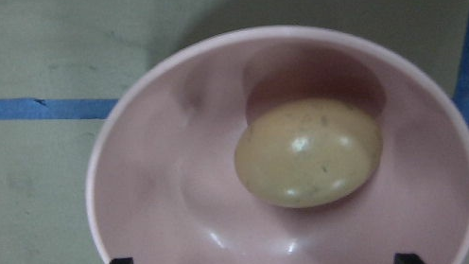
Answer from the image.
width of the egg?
That'd be about 5.8cm.
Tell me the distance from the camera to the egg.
Looks like 16.9cm.
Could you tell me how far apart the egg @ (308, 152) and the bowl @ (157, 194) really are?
Around 7.1cm.
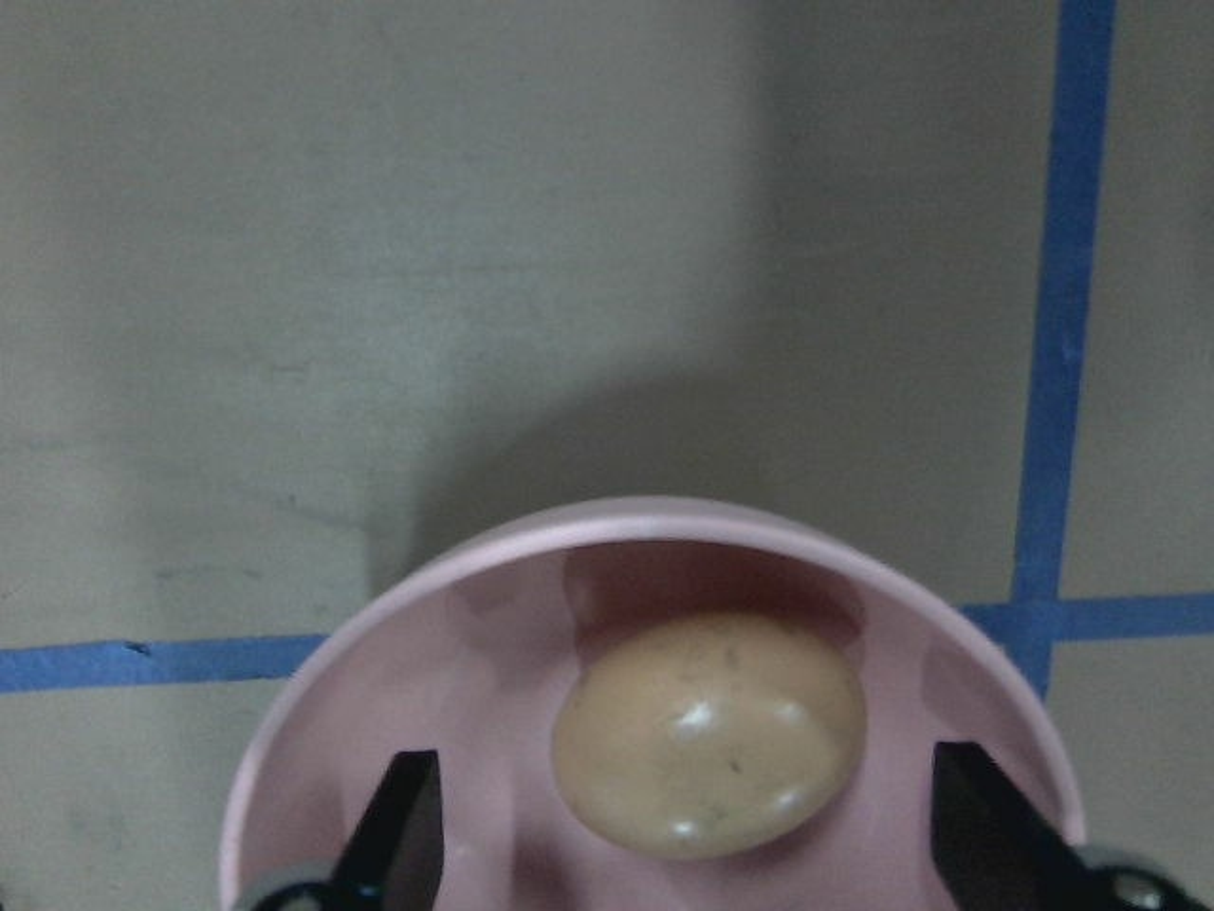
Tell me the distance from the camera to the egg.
Looks like 15.9cm.
